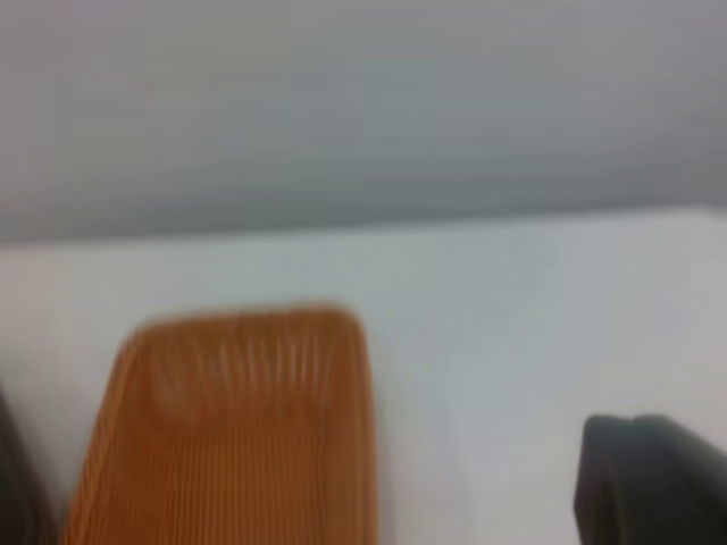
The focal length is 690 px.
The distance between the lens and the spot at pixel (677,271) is 718 millimetres.
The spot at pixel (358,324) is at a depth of 554 millimetres.
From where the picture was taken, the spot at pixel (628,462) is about 104 millimetres away.
